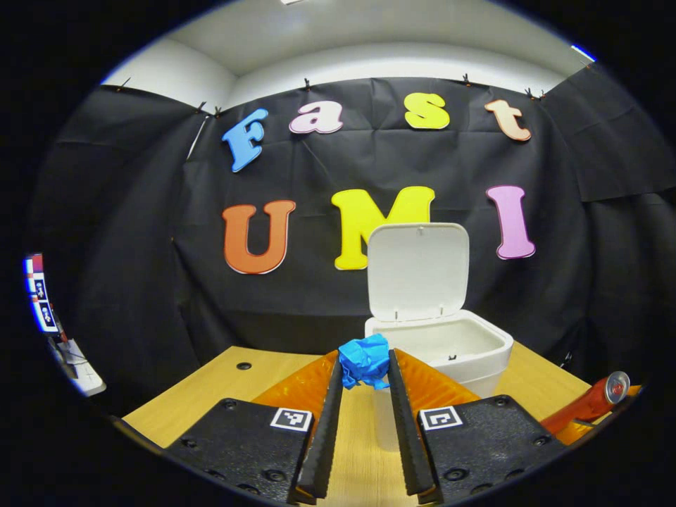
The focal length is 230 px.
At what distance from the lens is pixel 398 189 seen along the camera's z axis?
2.292 ft

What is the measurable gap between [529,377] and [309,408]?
639 millimetres

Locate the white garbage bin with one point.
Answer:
(462, 348)

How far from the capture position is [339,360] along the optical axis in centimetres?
13.0

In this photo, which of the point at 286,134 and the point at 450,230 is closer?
the point at 450,230

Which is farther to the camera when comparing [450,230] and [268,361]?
[268,361]

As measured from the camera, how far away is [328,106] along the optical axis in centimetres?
74.8

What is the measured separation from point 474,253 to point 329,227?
484mm

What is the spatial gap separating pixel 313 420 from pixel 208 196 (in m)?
0.925

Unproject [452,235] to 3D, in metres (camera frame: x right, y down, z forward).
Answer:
(0.189, -0.036, 0.340)

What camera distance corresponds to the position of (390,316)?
1.207 ft

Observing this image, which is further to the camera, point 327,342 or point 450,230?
point 327,342

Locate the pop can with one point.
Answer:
(589, 403)

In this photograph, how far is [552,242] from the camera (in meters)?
0.537

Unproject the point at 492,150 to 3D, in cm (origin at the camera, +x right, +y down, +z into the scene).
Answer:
(57.2, -46.5, 62.8)

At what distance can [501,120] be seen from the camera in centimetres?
60.2

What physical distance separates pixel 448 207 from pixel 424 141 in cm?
31.3

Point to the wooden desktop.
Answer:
[202,401]

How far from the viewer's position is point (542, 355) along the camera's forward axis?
0.484m

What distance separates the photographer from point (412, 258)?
13.97 inches
